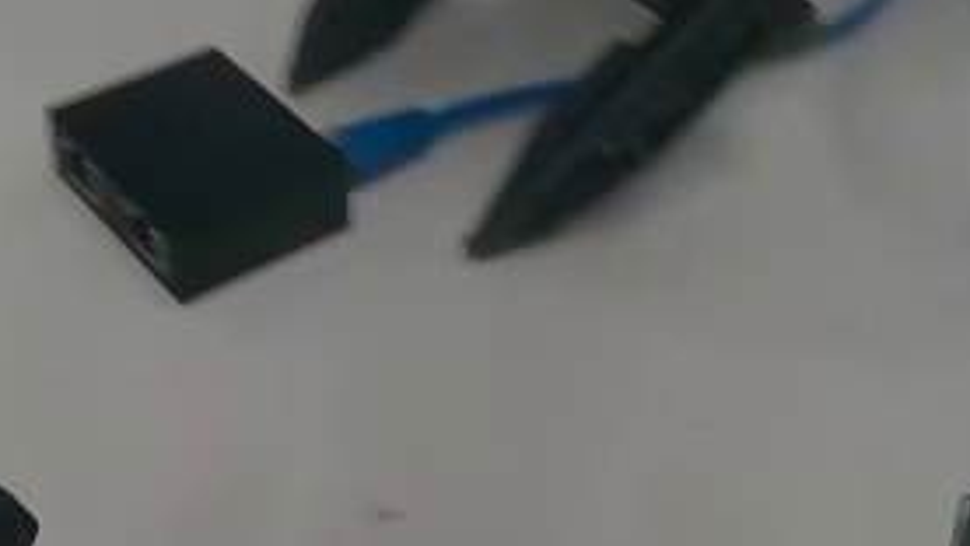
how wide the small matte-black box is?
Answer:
Close to 1.8 inches.
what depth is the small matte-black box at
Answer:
About 11.1 inches.
